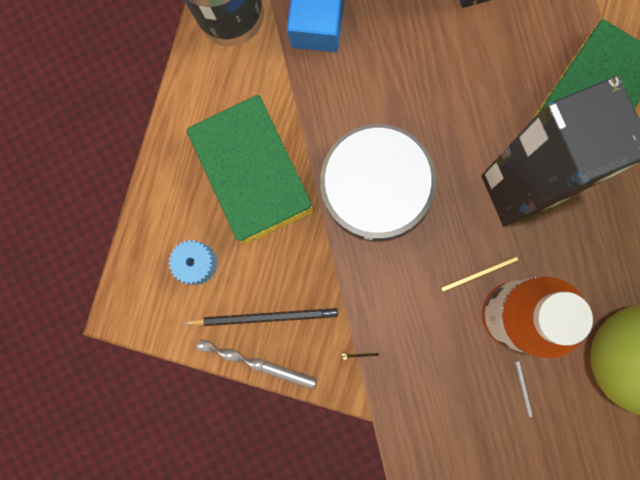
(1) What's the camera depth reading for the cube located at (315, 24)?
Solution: 0.509 meters
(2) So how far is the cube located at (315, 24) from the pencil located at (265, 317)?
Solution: 0.224 meters
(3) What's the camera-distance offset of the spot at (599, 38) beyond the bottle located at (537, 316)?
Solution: 0.113 meters
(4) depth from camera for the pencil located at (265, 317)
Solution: 0.523 meters
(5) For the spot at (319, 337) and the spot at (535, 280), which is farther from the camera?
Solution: The spot at (319, 337)
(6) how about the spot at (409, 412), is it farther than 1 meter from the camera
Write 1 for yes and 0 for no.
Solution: 0
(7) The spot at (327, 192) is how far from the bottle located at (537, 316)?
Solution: 0.178 meters
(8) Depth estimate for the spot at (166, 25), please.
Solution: 1.355 meters
